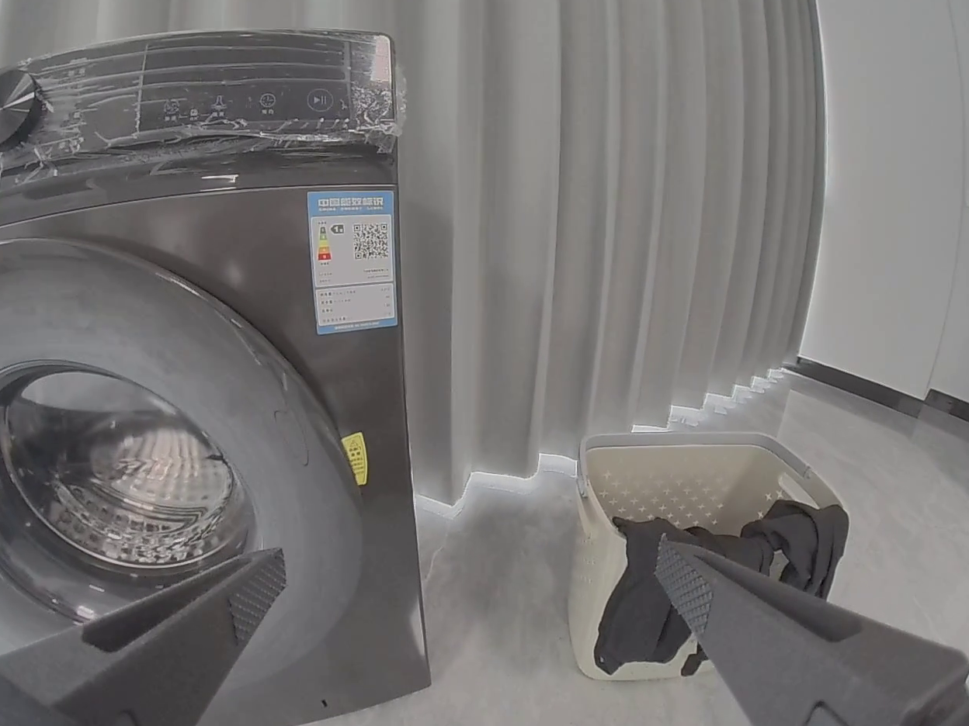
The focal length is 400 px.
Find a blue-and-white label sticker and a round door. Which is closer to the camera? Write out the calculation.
Blue-and-white label sticker: at (356, 259), depth ≈ 30.3 cm
Round door: at (105, 485), depth ≈ 34.6 cm
Depths: 30.3 < 34.6
Closer to the camera: blue-and-white label sticker
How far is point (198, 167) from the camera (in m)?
0.234
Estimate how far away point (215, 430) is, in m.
0.273
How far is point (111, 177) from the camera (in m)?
0.209
